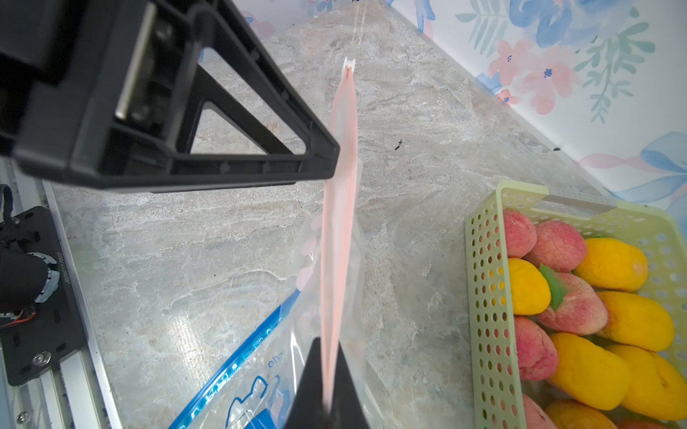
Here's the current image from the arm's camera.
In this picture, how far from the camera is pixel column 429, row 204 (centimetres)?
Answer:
~37.0 centimetres
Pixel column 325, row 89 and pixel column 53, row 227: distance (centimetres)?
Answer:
~44.9 centimetres
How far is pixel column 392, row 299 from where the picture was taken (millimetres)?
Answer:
~315 millimetres
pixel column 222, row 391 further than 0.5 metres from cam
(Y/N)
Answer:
N
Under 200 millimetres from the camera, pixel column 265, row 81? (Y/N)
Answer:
Y
